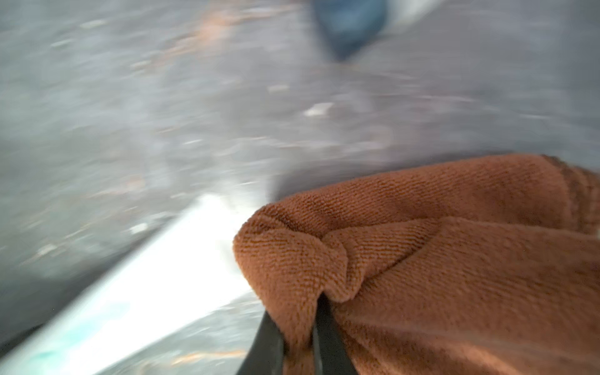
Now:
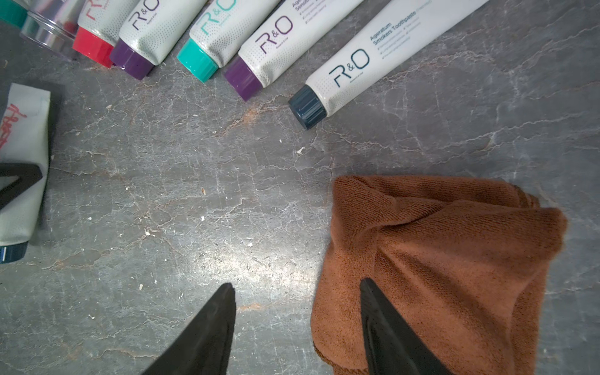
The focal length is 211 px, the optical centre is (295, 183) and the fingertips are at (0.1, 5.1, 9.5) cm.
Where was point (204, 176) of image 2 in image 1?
[132, 154]
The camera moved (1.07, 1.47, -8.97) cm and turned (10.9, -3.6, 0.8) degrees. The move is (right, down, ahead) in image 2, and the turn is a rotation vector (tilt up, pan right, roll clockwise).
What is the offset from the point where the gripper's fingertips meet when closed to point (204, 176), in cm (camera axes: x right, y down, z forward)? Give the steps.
In image 1: (132, 154)
Lens distortion: small
With the camera's turn undone = (132, 154) rotated by (-10.9, 3.6, -0.8) degrees = (153, 197)
Shift in x = 153 - 204 = -51 px
Pixels from centre = 153 - 295 = -142 px
Depth = (focal length * move right - pixels from centre * move ahead) / shift = (211 * 1.07 - (-142) * (-8.97)) / (-51) = (225.77 - 1273.74) / (-51) = -1047.97 / (-51) = 20.5 cm
Right of the camera = (x - centre x) * depth / focal length = (204 - 295) * 20.5 / 211 = -8.8 cm
Down from the camera = (y - centre y) * depth / focal length = (176 - 183) * 20.5 / 211 = -0.7 cm
Offset = (right, down, depth) - fingertips = (-8.8, -0.7, 20.5) - (0.1, 5.1, 9.5) = (-8.9, -5.8, 11.0) cm
Between the fingers? no
